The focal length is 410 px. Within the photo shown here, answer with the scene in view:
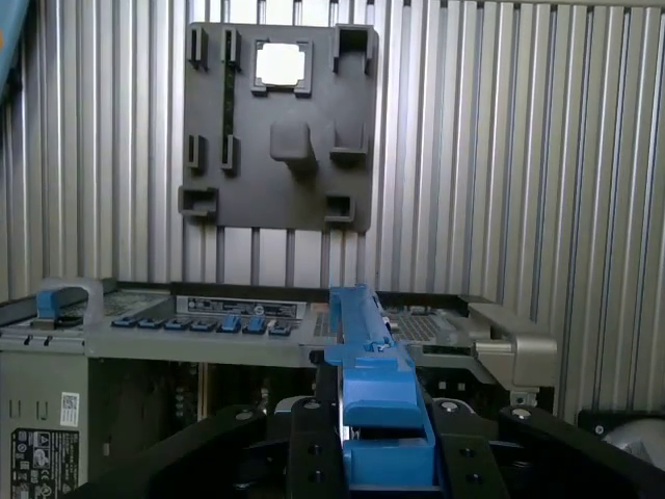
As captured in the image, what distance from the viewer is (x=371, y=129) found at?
1.463 ft

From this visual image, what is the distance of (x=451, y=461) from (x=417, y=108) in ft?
1.387

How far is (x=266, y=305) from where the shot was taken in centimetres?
44.0

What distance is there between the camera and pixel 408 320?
379 millimetres

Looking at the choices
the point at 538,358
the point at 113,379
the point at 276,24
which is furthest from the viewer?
the point at 276,24

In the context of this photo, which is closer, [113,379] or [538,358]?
[538,358]

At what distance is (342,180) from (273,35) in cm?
17.0

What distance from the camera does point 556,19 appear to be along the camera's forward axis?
1.447ft

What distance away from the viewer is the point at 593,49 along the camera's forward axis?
442mm

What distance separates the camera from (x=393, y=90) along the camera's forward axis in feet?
1.461

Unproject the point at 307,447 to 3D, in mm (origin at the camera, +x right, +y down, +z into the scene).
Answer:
(-6, 40, 82)

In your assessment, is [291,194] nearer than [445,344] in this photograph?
No

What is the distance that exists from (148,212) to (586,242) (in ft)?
1.621

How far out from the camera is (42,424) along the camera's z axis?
0.983ft

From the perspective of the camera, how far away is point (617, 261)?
456 millimetres

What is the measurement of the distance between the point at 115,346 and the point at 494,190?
15.56 inches

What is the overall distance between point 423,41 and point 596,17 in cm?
19.1

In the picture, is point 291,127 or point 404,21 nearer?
point 291,127

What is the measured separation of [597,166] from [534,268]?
133mm

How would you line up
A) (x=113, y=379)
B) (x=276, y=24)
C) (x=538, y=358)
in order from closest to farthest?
1. (x=538, y=358)
2. (x=113, y=379)
3. (x=276, y=24)

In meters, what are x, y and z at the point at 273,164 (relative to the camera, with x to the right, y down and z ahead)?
(-0.066, -0.095, 0.443)

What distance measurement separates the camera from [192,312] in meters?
0.438

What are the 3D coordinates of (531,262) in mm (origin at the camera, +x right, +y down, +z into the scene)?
(222, 12, 456)
